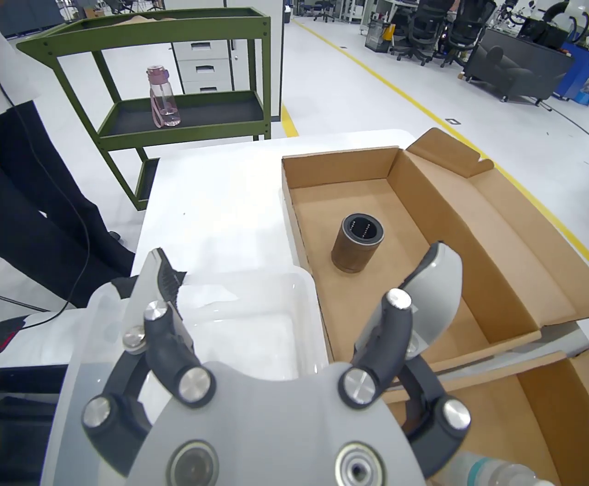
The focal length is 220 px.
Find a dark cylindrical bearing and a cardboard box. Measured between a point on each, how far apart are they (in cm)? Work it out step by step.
Dark cylindrical bearing: pixel (359, 250), depth: about 25.6 cm
Cardboard box: pixel (518, 282), depth: about 22.2 cm
Difference in the image plane: about 17.7 cm
Depth difference = 25.6 - 22.2 = 3.4 cm
Distance = sqrt(difference in the image plane^2 + depth difference^2) = sqrt(17.7^2 + 3.4^2) = 18.0 cm
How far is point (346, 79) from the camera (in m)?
2.236
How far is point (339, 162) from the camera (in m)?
0.369
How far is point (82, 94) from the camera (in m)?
2.094
